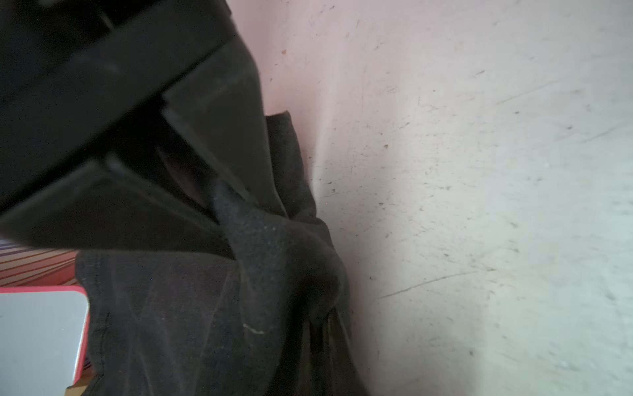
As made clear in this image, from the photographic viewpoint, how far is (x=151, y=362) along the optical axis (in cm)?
19.0

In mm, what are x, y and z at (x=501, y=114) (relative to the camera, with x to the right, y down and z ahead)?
(89, -36, 106)

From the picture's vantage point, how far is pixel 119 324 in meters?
0.243

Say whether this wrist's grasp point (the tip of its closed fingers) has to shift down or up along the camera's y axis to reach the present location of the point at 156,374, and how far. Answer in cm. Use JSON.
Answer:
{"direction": "down", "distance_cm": 8.8}

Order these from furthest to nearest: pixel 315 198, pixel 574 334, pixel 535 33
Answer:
pixel 315 198, pixel 535 33, pixel 574 334

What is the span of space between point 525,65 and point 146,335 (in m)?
0.326

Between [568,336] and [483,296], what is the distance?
0.089 ft

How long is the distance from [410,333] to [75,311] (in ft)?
1.320

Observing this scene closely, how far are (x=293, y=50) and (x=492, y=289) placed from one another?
21.7 cm

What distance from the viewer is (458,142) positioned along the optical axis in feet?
0.375

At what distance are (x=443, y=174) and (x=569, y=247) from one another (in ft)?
0.174

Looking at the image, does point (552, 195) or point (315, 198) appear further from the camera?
point (315, 198)

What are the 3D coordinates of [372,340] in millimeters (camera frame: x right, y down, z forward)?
(31, 77, 125)

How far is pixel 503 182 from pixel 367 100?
8.9 cm

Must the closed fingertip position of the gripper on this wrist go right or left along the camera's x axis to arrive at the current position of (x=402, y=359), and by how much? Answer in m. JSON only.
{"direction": "right", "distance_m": 0.044}

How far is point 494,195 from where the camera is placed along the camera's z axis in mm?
103

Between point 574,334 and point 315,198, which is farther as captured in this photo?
point 315,198

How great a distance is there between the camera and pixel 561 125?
9.3cm

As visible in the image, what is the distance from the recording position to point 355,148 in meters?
0.149

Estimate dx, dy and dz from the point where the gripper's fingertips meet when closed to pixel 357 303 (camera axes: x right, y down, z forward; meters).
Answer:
(0.024, 0.010, 0.037)

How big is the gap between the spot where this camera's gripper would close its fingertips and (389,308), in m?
0.049

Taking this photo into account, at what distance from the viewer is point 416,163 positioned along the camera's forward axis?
125 mm

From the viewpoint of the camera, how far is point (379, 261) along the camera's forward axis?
12.9 centimetres

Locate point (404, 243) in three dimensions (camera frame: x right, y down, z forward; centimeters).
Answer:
(4.9, 2.5, 12.2)

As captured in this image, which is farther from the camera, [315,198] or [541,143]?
[315,198]

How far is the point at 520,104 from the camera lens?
0.336 ft

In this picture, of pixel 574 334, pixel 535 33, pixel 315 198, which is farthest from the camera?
pixel 315 198
